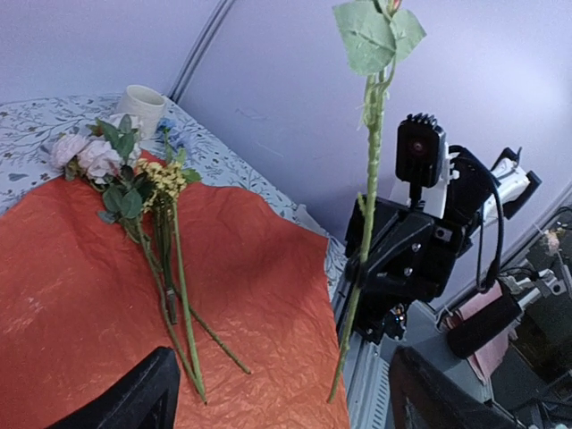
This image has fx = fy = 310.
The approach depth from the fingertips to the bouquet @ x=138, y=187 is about 32 centimeters.
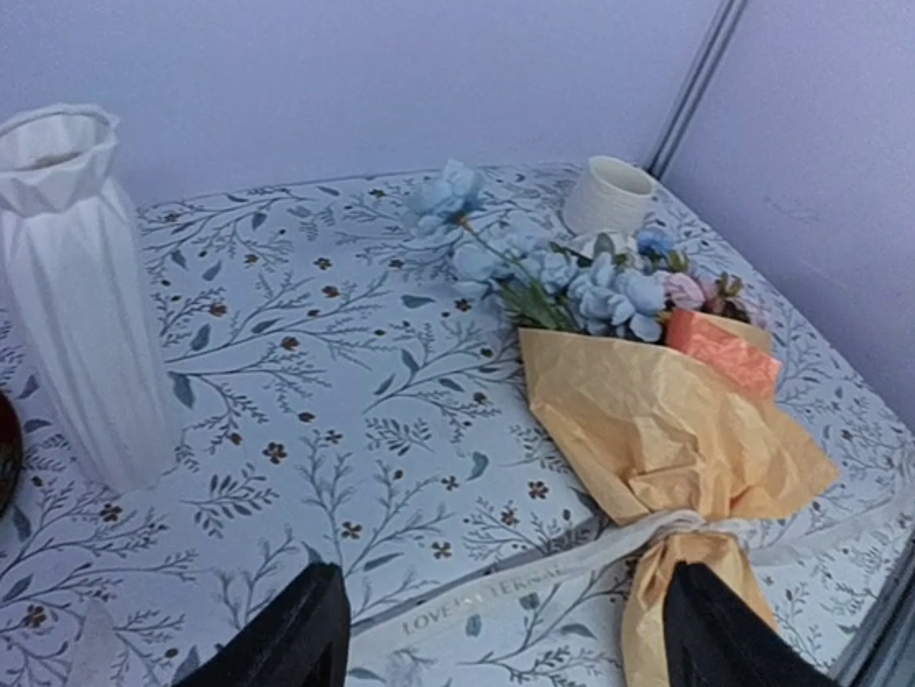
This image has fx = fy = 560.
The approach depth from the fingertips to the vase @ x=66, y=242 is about 12 centimeters.
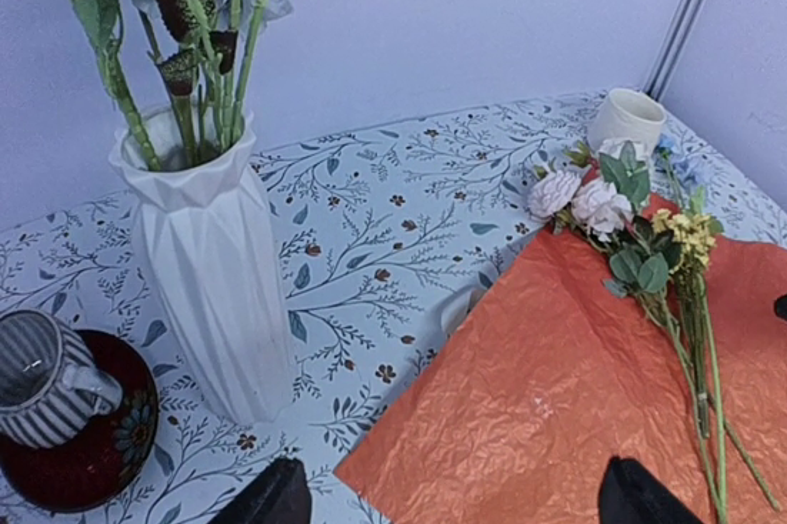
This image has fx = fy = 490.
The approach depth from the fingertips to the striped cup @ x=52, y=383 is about 11 centimeters.
